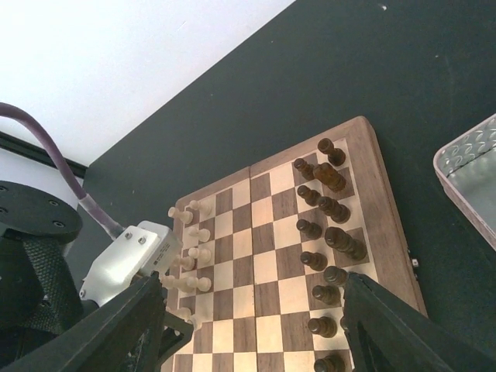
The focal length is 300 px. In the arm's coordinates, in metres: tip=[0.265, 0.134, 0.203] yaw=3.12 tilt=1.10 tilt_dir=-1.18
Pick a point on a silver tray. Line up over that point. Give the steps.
Silver tray: pixel (466, 162)
Where the gripper would land: (411, 327)
Offset right in the picture ≈ 0.071 m
Offset up in the picture ≈ 0.117 m
Picture right, in the arm's axes = (cos(yaw), sin(yaw)) = (cos(3.12), sin(3.12)) = (-1.000, 0.022)
Picture up, in the arm's axes = (-sin(yaw), cos(yaw)) = (-0.022, -1.000)
Move = offset right · picture right + offset up · picture up = 0.071 · (-1.000, 0.022) + 0.117 · (-0.022, -1.000) = (-0.074, -0.115) m
New position = tip + move = (0.265, 0.134) + (-0.074, -0.115) = (0.191, 0.019) m
Length of the move = √((-0.074)² + (-0.115)²) = 0.137 m
Lined up to begin with (within 0.02 m)? 0.137 ≥ 0.02, so no
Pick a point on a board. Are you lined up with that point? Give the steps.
Board: pixel (256, 310)
Where the gripper would land: (411, 327)
Offset right in the picture ≈ -0.129 m
Offset up in the picture ≈ 0.020 m
Picture right, in the arm's axes = (cos(yaw), sin(yaw)) = (cos(3.12), sin(3.12)) = (-1.000, 0.022)
Picture up, in the arm's axes = (-sin(yaw), cos(yaw)) = (-0.022, -1.000)
Move = offset right · picture right + offset up · picture up = -0.129 · (-1.000, 0.022) + 0.020 · (-0.022, -1.000) = (0.129, -0.023) m
New position = tip + move = (0.265, 0.134) + (0.129, -0.023) = (0.394, 0.111) m
Length of the move = √(0.129² + (-0.023)²) = 0.131 m
Lined up (within 0.02 m)? 0.131 ≥ 0.02, so no
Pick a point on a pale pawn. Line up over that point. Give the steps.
Pale pawn: pixel (184, 216)
Where the gripper would land: (411, 327)
Offset right in the picture ≈ -0.237 m
Offset up in the picture ≈ 0.143 m
Picture right, in the arm's axes = (cos(yaw), sin(yaw)) = (cos(3.12), sin(3.12)) = (-1.000, 0.022)
Picture up, in the arm's axes = (-sin(yaw), cos(yaw)) = (-0.022, -1.000)
Move = offset right · picture right + offset up · picture up = -0.237 · (-1.000, 0.022) + 0.143 · (-0.022, -1.000) = (0.234, -0.148) m
New position = tip + move = (0.265, 0.134) + (0.234, -0.148) = (0.499, -0.014) m
Length of the move = √(0.234² + (-0.148)²) = 0.277 m
Lined up to begin with (within 0.02 m)? 0.277 ≥ 0.02, so no
